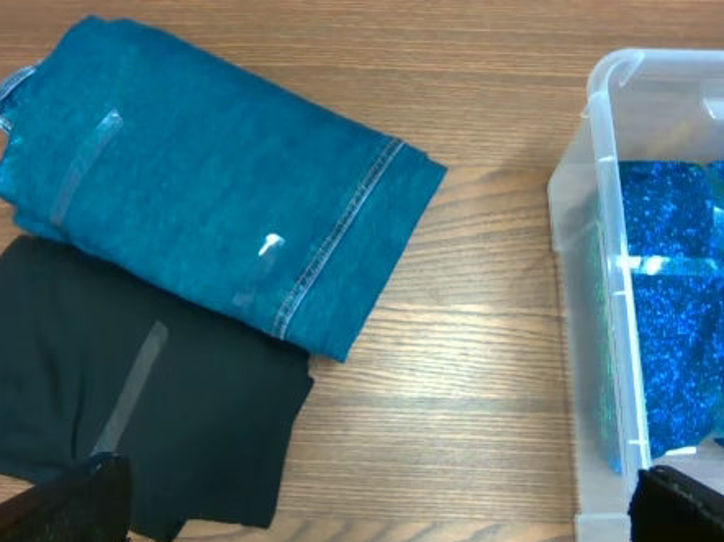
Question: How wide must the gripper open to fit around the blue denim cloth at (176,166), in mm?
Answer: 178mm, roughly.

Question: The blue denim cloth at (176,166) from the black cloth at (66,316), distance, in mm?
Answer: Close to 131mm.

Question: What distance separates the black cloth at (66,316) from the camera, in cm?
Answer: The depth is 37.0cm.

